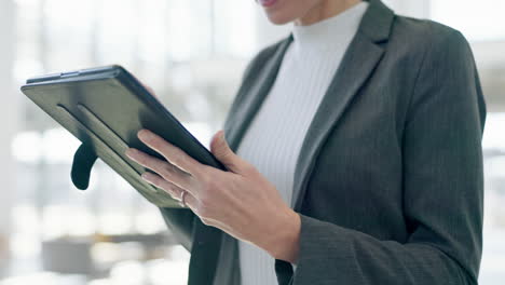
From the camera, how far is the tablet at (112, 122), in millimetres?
929 millimetres

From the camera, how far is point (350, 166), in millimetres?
995 millimetres

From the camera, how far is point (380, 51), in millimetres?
1062 millimetres

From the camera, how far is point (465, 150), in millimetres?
957 millimetres

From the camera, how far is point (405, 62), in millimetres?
1023 millimetres

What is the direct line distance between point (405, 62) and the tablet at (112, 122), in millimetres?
348 millimetres

